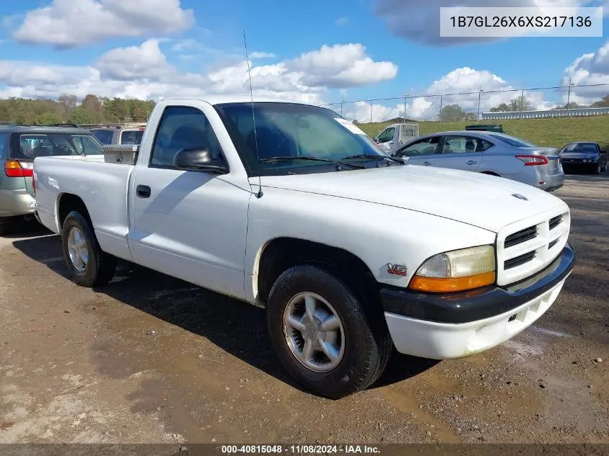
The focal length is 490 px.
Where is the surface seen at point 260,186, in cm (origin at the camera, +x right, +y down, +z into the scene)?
(-28, -26, 311)

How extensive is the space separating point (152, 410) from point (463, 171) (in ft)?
9.38

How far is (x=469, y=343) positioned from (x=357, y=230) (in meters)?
0.81

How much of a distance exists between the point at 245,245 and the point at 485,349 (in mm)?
1551

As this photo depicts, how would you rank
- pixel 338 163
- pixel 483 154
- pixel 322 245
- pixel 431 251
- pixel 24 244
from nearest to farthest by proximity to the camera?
pixel 431 251, pixel 322 245, pixel 338 163, pixel 24 244, pixel 483 154

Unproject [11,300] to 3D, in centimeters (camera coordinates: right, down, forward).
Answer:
(-291, 72, 481)

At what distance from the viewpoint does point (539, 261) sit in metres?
2.85

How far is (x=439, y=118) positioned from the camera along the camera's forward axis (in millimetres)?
36507

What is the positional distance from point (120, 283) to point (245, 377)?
104 inches

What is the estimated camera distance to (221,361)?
348 cm

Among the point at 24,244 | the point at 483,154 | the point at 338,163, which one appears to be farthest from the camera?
the point at 483,154

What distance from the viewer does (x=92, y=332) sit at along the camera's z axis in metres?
4.01

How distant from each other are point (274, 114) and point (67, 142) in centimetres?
582

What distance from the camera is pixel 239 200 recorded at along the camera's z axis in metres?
3.16

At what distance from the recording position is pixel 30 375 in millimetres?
3323

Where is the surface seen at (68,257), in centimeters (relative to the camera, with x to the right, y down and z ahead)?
(-257, 32, 528)

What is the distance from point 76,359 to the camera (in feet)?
11.6

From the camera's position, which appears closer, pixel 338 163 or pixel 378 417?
pixel 378 417

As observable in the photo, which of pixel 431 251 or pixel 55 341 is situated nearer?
pixel 431 251

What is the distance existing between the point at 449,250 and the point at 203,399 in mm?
1742

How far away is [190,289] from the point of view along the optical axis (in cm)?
499

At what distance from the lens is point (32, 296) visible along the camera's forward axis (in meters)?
4.92

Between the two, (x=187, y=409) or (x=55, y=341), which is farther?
(x=55, y=341)
